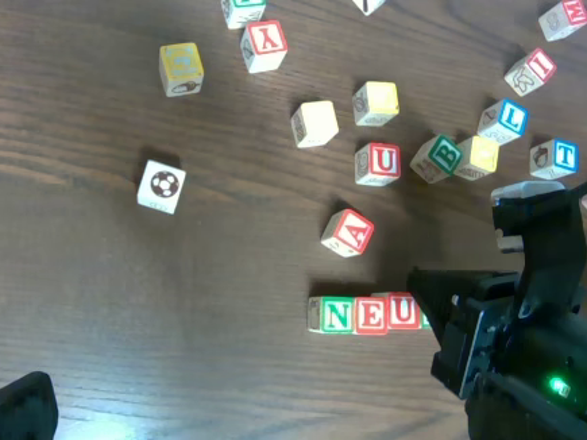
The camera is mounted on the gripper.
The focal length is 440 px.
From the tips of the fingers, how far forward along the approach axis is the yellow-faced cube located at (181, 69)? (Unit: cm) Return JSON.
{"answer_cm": 31.1}

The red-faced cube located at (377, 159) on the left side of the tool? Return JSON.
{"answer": false}

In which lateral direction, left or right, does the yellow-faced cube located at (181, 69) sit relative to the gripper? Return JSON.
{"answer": "left"}

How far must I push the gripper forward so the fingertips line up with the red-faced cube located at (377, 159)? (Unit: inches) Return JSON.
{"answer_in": 12.2}

